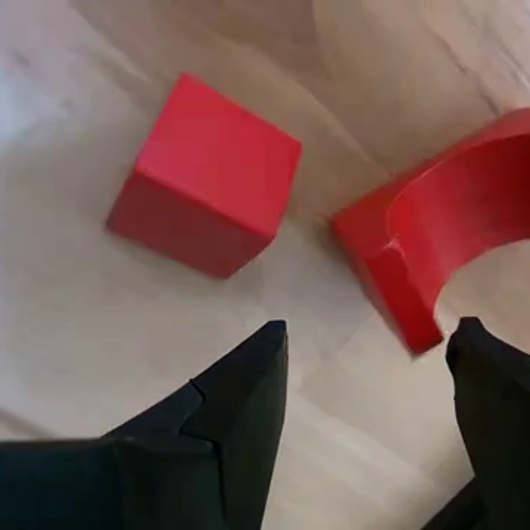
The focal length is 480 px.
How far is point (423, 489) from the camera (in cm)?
17.1
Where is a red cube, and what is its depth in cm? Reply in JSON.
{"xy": [203, 175], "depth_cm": 9.7}
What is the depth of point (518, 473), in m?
0.075
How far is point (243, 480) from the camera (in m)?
0.070
